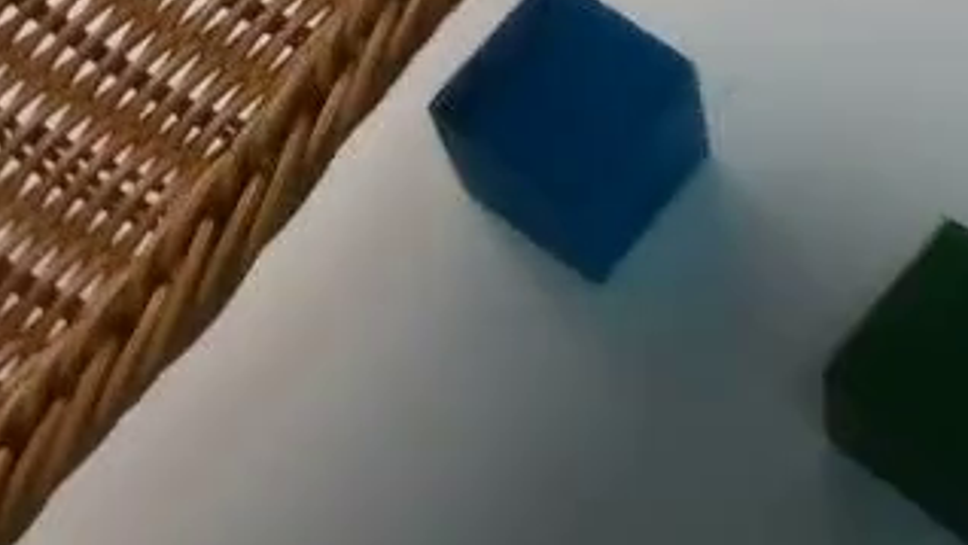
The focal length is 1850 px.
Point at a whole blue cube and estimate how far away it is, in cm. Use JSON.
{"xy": [573, 123], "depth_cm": 45.7}
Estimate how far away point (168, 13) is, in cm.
40.0
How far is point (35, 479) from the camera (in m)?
0.286
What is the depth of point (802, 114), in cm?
51.2
